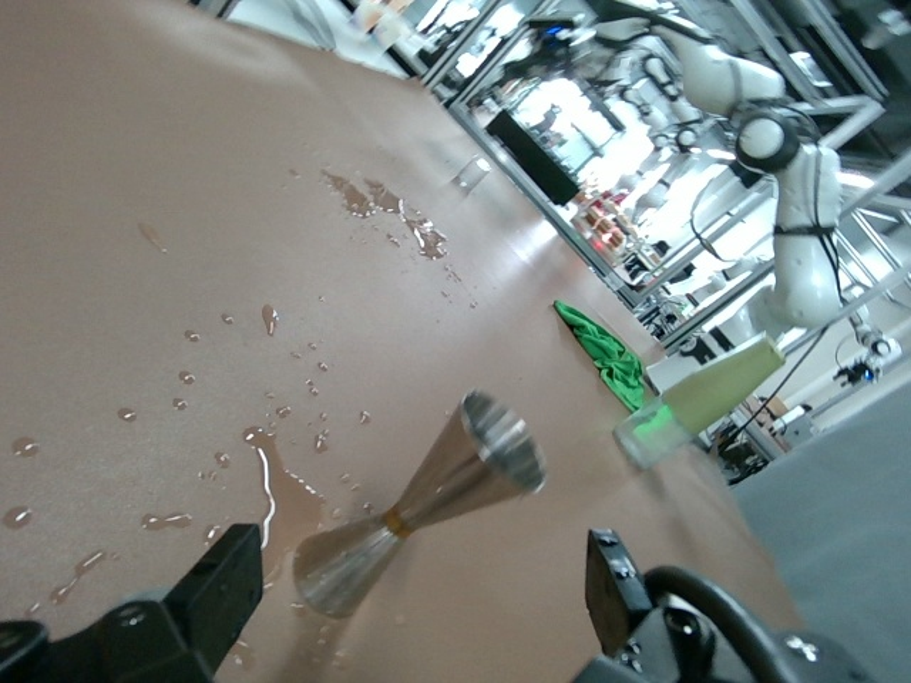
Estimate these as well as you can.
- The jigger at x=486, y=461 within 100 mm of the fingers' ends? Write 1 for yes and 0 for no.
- 1
